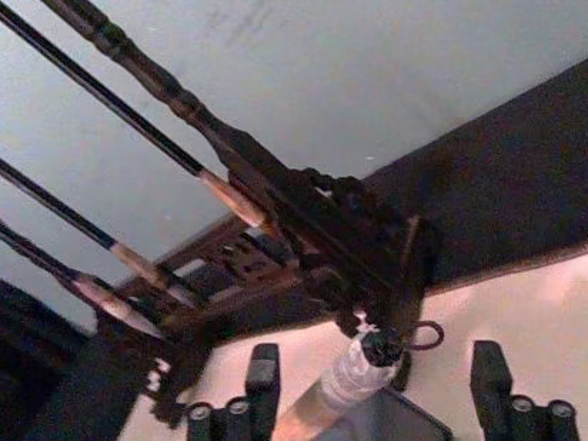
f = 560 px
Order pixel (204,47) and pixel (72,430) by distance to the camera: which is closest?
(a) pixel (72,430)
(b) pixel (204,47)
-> (b) pixel (204,47)
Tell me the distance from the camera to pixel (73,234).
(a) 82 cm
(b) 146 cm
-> (a) 82 cm
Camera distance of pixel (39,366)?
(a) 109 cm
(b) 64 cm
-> (a) 109 cm
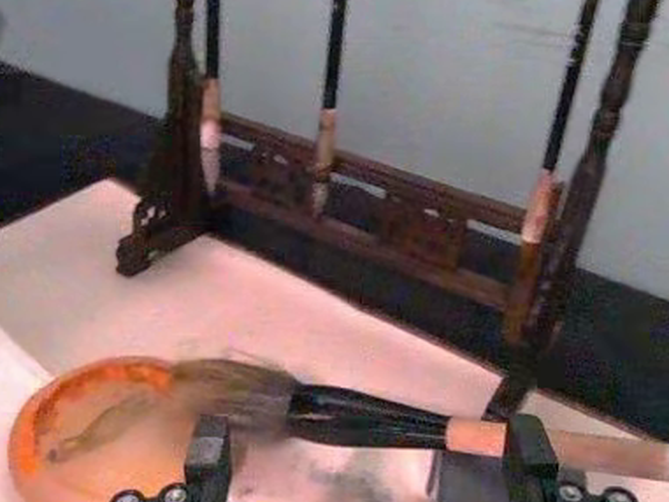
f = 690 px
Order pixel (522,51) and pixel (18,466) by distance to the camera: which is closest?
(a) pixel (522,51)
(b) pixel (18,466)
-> (b) pixel (18,466)
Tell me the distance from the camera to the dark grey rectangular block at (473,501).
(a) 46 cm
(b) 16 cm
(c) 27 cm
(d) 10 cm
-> (c) 27 cm
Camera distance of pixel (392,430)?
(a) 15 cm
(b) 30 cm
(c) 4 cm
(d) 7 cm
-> (b) 30 cm
